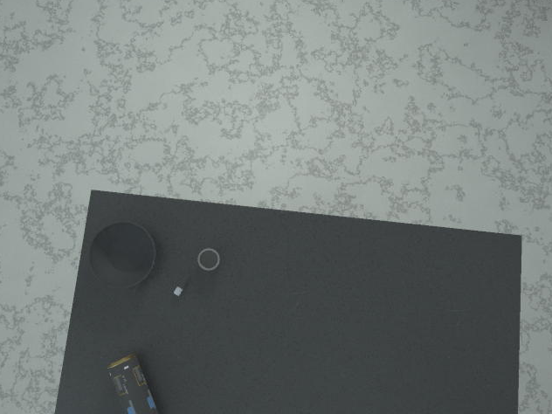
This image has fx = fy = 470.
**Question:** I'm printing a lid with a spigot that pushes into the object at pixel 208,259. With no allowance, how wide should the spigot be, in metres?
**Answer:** 0.035 meters

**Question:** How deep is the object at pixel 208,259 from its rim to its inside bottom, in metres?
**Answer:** 0.022 meters

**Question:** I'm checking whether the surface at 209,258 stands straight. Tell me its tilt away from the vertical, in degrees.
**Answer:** 89°

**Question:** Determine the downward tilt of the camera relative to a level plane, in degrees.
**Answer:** 81°

